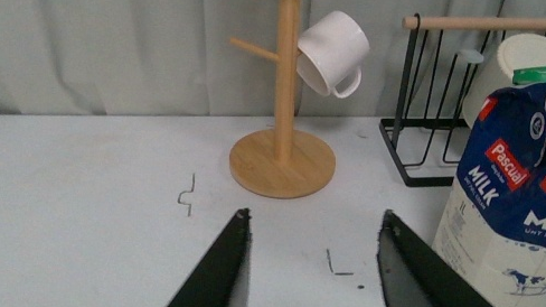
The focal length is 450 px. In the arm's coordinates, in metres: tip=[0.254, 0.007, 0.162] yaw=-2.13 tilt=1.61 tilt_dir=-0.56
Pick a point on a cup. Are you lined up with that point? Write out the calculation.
Cup: at (335, 47)
Where the gripper would land if it went straight down: below the image
Error right in the image ≈ 0.068 m
Error up in the image ≈ 0.366 m
Image right, in the arm's axes = (cos(yaw), sin(yaw)) = (cos(-2.13), sin(-2.13)) = (-0.531, -0.848)
Image up, in the arm's axes = (-sin(yaw), cos(yaw)) = (0.848, -0.531)
Move = error right * image right + error up * image up = 0.068 * (-0.531, -0.848) + 0.366 * (0.848, -0.531) = (0.274, -0.252) m
Goal = tip + move = (0.254, 0.007) + (0.274, -0.252) = (0.528, -0.245) m
Distance to move = sqrt(0.274^2 + (-0.252)^2) = 0.372 m
Lined up (within 0.02 m)? 0.372 >= 0.02, so no
